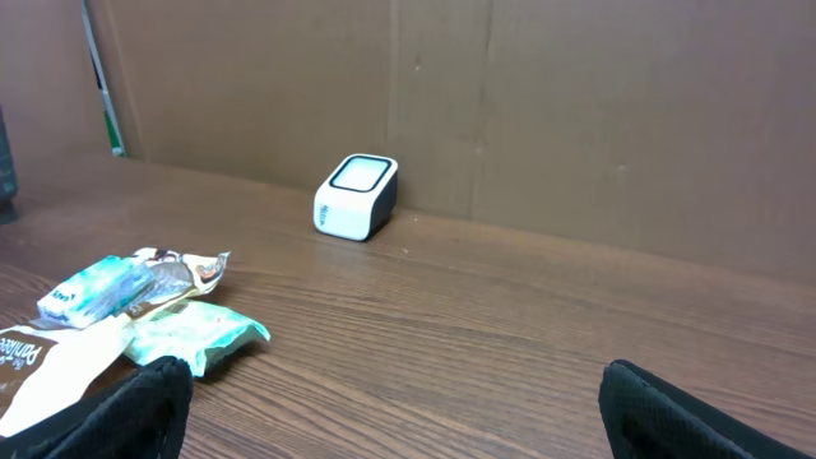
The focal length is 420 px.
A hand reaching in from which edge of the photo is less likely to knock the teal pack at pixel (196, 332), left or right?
right

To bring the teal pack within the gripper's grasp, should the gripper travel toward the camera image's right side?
no

